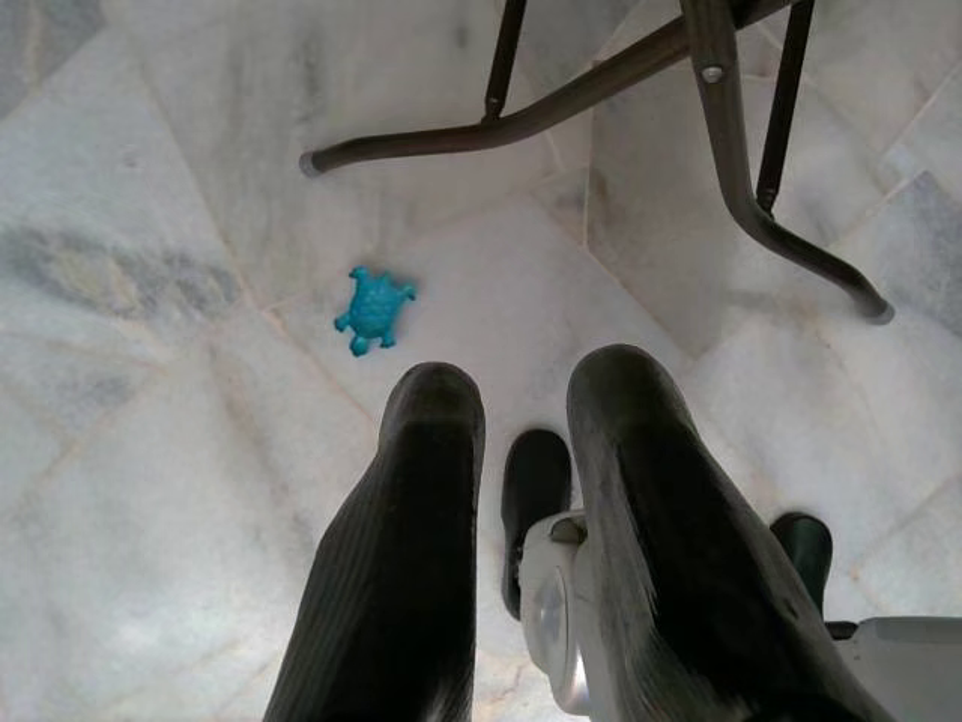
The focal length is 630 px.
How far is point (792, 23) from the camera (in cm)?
57.0
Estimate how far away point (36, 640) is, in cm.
64.0
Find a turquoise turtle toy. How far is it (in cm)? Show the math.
Location: (372, 309)
Edge pixels: (352, 352), (387, 274)
Size in the image = √((387 − 352)² + (352 − 274)²) = 85 px
Real size ≈ 8.8 cm
Distance = focal length × real size / size in the image = 630 × 8.8 / 85 = 65.2 cm
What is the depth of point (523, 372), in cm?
64.8
